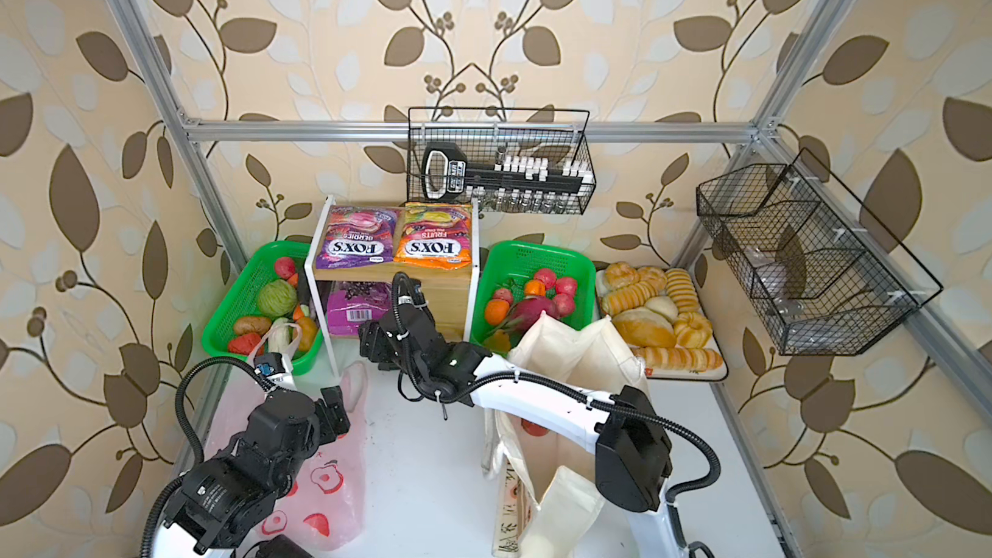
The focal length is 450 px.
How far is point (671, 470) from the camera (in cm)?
55.9
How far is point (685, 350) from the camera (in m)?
1.04
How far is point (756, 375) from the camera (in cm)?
96.4
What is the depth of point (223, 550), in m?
0.45
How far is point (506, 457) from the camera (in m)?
0.63
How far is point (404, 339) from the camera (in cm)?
61.3
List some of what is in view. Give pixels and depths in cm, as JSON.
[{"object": "orange tangerine", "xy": [497, 309], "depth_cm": 107.5}, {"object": "green cabbage", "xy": [277, 298], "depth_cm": 105.8}, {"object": "large round bread loaf", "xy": [642, 325], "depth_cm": 104.4}]
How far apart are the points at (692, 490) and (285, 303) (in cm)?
88.9
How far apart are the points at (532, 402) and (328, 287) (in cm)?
49.3
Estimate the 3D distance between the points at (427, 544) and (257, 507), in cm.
43.4
